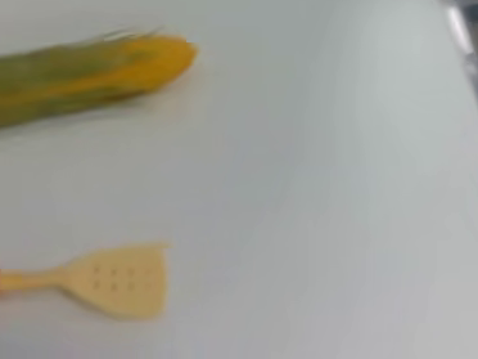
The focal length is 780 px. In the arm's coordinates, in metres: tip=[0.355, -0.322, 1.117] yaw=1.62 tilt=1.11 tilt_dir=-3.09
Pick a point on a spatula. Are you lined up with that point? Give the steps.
Spatula: at (95, 279)
Where the gripper would land, going straight down: below the picture
Offset right in the picture: about -0.106 m
Offset up in the picture: about 0.171 m
Picture right, in the arm's axes = (cos(yaw), sin(yaw)) = (cos(1.62), sin(1.62)) = (-0.049, 0.999)
Picture up, in the arm's axes = (-sin(yaw), cos(yaw)) = (-0.999, -0.049)
Move = offset right * picture right + offset up * picture up = -0.106 * (-0.049, 0.999) + 0.171 * (-0.999, -0.049) = (-0.166, -0.114) m
Target = tip + move = (0.355, -0.322) + (-0.166, -0.114) = (0.189, -0.436) m
Distance to move = sqrt((-0.166)^2 + (-0.114)^2) = 0.201 m
Lined up (within 0.02 m)? 0.201 >= 0.02, so no
